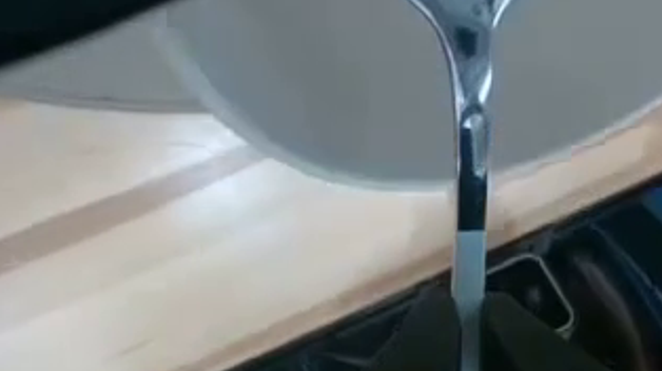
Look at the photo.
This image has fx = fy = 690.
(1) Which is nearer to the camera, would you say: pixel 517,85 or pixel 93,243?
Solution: pixel 517,85
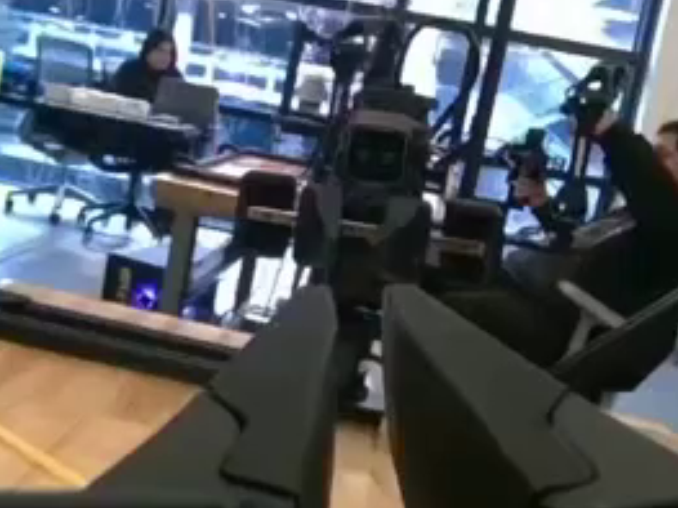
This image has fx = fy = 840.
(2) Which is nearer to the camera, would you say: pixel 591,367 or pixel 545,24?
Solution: pixel 591,367
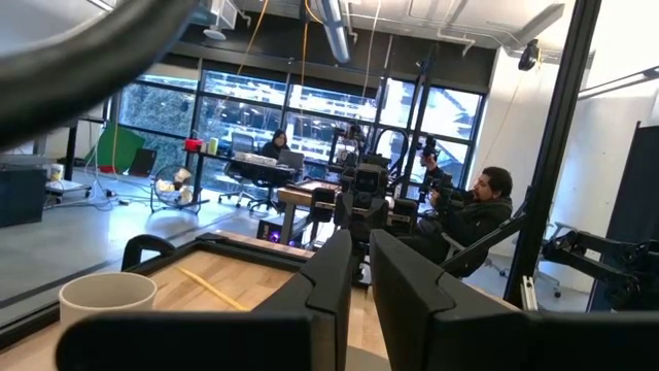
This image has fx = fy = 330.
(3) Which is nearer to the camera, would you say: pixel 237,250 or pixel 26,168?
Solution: pixel 237,250
